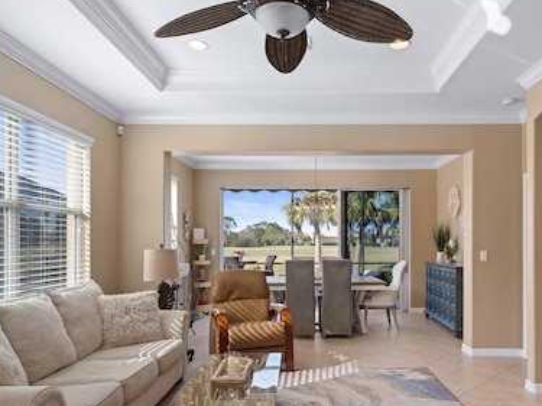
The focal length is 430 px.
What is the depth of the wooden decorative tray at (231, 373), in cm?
272.7
